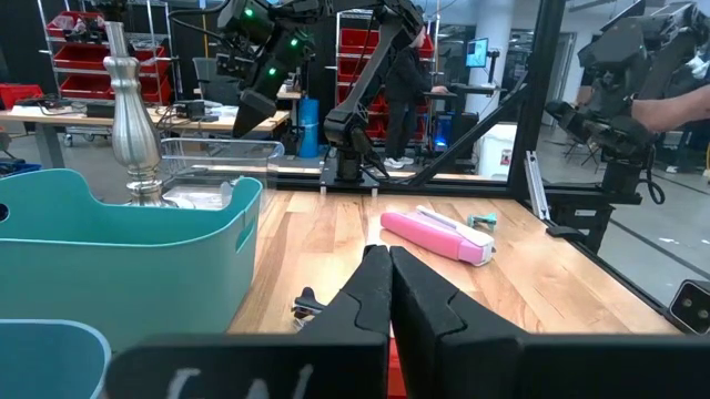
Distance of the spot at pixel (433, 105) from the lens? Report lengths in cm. Approximately 398.7 cm
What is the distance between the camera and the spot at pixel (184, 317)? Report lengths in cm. Approximately 29.3 cm
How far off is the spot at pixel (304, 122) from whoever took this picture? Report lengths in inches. Approximately 177.7 in
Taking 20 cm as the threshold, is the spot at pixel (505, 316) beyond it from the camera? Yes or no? Yes
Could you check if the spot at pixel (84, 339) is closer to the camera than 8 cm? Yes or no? No
